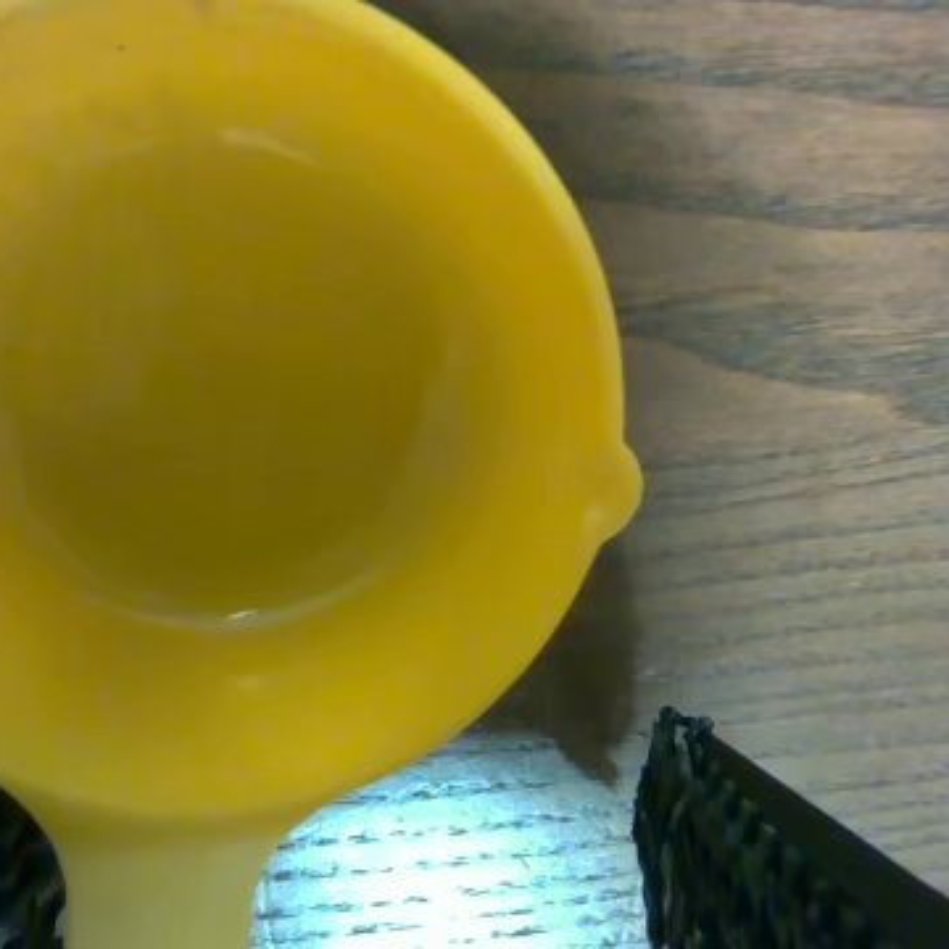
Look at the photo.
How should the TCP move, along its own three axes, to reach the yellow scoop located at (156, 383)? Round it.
2 centimetres left, 4 centimetres up and 1 centimetre forward

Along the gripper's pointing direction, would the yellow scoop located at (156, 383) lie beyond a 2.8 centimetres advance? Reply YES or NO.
NO

